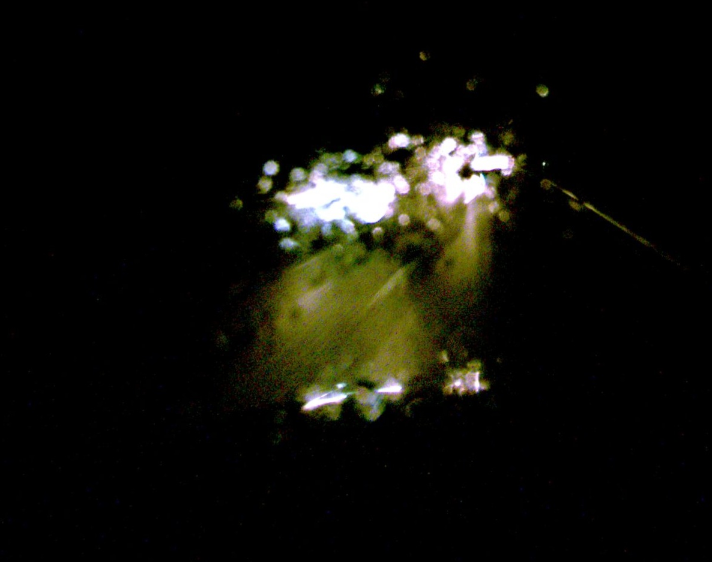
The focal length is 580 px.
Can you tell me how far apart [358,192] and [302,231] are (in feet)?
4.31

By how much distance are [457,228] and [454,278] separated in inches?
185

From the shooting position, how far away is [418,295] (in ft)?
22.4

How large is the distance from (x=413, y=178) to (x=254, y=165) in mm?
34304

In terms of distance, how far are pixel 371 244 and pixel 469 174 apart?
92.5 ft

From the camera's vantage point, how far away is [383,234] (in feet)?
39.6

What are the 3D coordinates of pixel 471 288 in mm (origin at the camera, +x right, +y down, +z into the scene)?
(1317, 126, 6905)

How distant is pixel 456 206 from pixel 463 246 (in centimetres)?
821

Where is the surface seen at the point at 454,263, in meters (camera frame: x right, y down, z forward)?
(1.32, -0.19, 8.21)

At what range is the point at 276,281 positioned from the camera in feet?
25.4

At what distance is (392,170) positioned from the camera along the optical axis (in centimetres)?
1209

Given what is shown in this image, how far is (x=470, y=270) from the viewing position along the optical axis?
766 centimetres

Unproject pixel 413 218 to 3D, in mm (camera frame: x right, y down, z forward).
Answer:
(1129, -1232, 12195)

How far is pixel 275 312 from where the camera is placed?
6.44 m

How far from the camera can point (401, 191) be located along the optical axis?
12.3 meters

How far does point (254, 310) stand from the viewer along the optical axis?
21.3 feet

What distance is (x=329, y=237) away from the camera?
1231 centimetres

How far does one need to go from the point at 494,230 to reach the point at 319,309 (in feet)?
20.2
